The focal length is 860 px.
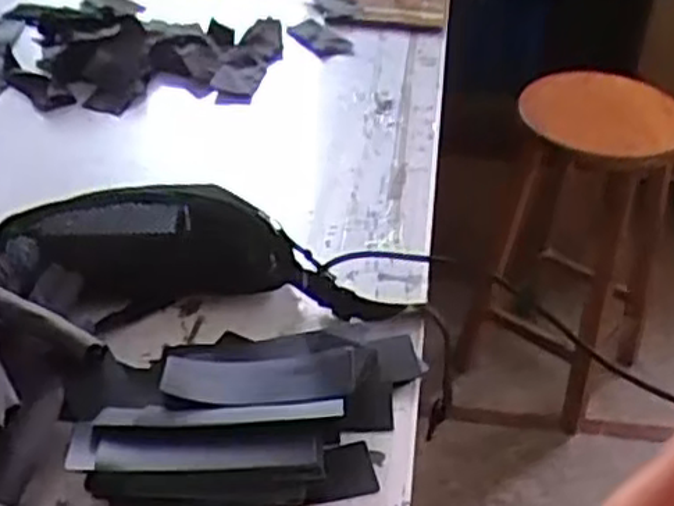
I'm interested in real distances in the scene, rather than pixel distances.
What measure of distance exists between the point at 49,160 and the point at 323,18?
0.46 metres

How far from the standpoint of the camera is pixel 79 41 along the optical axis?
3.718ft

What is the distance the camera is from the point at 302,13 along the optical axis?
1374mm

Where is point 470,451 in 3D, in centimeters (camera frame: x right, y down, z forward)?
(25.8, 38.2, 165.5)

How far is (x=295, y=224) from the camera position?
4.718 ft

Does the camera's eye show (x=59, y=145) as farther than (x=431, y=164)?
Yes

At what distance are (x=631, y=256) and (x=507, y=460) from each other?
466 millimetres

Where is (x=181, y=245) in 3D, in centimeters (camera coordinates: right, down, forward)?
(-14.3, -0.7, 79.6)

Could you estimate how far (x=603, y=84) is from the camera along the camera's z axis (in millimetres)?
1450

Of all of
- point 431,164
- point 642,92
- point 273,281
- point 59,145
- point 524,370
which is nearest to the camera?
point 273,281

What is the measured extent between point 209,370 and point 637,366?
1358 millimetres

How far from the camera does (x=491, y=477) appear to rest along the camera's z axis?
1643 millimetres

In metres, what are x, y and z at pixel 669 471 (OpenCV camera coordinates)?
(0.182, 0.120, 0.466)

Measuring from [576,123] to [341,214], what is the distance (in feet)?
1.98

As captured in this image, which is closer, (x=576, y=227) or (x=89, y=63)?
(x=89, y=63)

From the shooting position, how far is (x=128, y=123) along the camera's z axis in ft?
3.71

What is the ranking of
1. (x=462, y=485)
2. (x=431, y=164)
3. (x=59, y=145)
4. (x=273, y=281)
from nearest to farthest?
1. (x=273, y=281)
2. (x=431, y=164)
3. (x=59, y=145)
4. (x=462, y=485)

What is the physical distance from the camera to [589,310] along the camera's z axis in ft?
5.06

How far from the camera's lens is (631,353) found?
1810 mm

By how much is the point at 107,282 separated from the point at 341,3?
76.3cm

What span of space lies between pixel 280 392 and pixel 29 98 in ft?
2.08

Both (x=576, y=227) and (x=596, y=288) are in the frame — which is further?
(x=576, y=227)

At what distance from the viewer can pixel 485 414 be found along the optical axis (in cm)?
172.3
